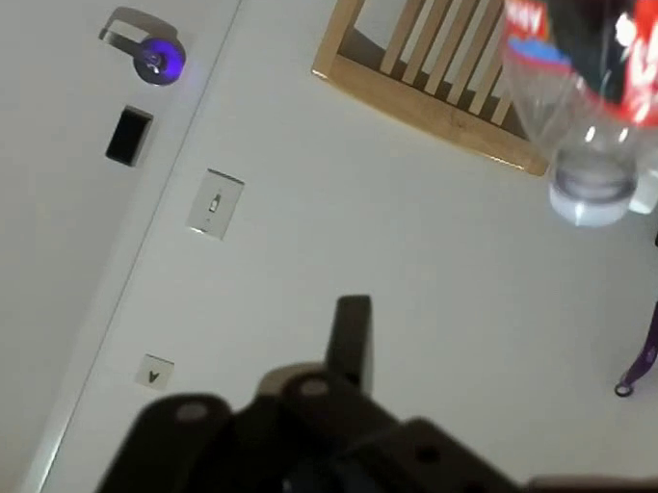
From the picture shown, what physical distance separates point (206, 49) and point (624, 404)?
112.4cm

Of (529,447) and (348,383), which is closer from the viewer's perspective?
(348,383)

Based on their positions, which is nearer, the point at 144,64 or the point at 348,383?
the point at 348,383

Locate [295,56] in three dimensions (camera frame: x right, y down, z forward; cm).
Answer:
(-6.2, -37.3, 141.2)

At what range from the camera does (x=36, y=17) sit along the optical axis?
1.440m

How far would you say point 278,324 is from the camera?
4.626 feet

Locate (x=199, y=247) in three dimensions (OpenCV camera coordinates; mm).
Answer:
(-245, 3, 1418)

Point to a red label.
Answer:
[634, 35]

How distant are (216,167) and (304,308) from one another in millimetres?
325

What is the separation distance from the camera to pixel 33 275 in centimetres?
147.8

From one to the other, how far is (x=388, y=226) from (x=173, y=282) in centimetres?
43.0

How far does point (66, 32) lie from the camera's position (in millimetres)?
1441

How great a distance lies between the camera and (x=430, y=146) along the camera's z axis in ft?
4.604

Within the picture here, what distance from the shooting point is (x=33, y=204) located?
1.469 m

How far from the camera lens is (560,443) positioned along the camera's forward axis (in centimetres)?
143.1

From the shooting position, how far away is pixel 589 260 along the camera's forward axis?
1.424m

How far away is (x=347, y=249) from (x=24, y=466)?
77.7 centimetres
